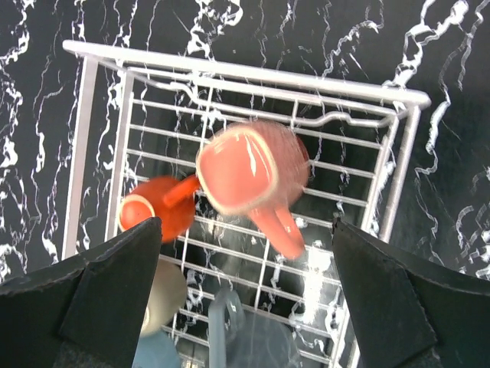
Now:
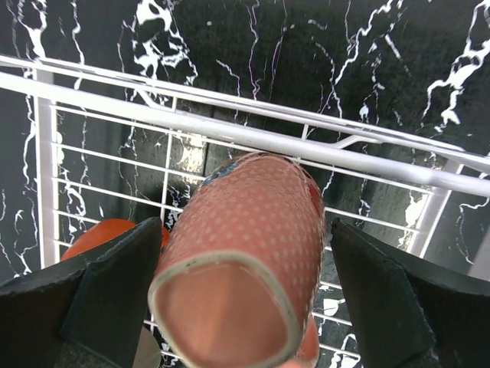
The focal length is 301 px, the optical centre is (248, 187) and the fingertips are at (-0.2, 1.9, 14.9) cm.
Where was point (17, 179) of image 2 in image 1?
[91, 163]
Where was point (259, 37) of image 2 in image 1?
[266, 58]
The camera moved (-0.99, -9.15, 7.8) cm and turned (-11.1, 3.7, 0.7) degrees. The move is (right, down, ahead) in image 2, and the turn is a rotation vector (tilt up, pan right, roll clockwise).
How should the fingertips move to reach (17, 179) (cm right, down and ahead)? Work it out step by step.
Same point in image 1: (91, 163)
Lens distortion: small
Without the rotation = (91, 163) rotated by (11.1, -3.7, -0.7) degrees = (58, 103)
Disparity in y = 103 - 179 = -76 px
Pixels from centre = 103 - 187 = -84 px
Depth = (focal length × move down - pixels from centre × move ahead) / disparity = (301 × (-9.15) - (-84) × 7.8) / (-76) = (-2754.15 - (-655.2)) / (-76) = -2098.95 / (-76) = 27.6 cm
Right of the camera ≈ -21.4 cm
Down from the camera ≈ -0.8 cm
From the fingertips = (right, down, depth) - fingertips = (-21.4, -0.8, 27.6) - (-0.2, 1.9, 14.9) = (-21.2, -2.7, 12.7) cm
Would closing now pinch that exact spot? no
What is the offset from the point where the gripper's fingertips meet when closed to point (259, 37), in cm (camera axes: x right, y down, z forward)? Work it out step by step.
Same point in image 1: (266, 58)
Lens distortion: small
Without the rotation = (266, 58) rotated by (11.1, -3.7, -0.7) degrees = (245, -18)
Disparity in y = -18 - 37 = -55 px
Pixels from centre = -18 - 187 = -205 px
Depth = (focal length × move down - pixels from centre × move ahead) / disparity = (301 × (-9.15) - (-205) × 7.8) / (-55) = (-2754.15 - (-1599)) / (-55) = -1155.15 / (-55) = 21.0 cm
Right of the camera = (x - centre x) × depth / focal length = (259 - 248) × 21.0 / 301 = 0.8 cm
Down from the camera = (y - centre y) × depth / focal length = (37 - 187) × 21.0 / 301 = -10.5 cm
From the fingertips = (right, down, depth) - fingertips = (0.8, -10.5, 21.0) - (-0.2, 1.9, 14.9) = (1.0, -12.4, 6.1) cm
Would closing now pinch that exact spot? no
